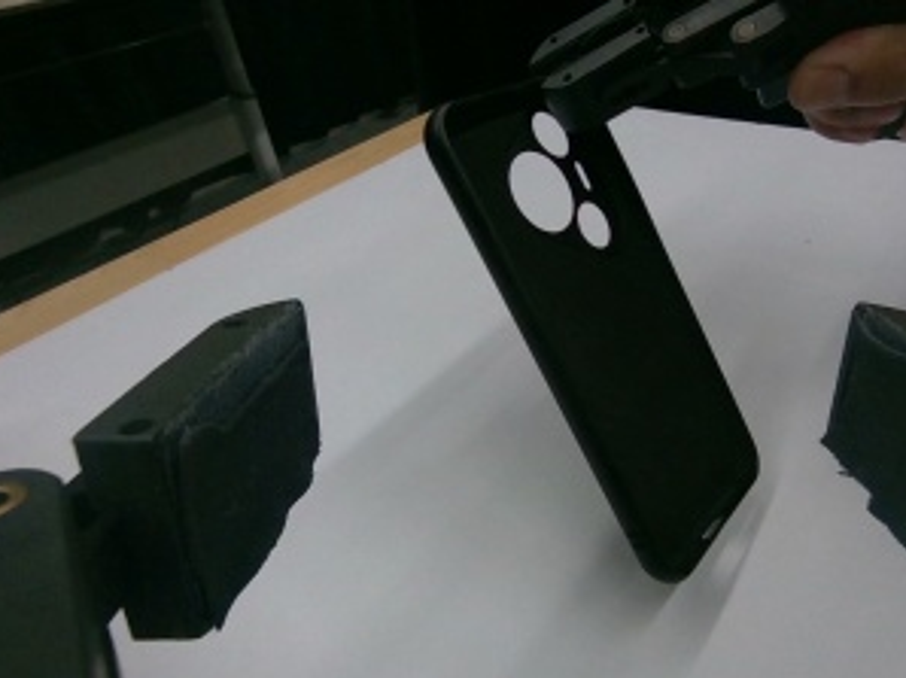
Measured end to end, the phone near column 588, row 284 is approximately 16.6 cm.
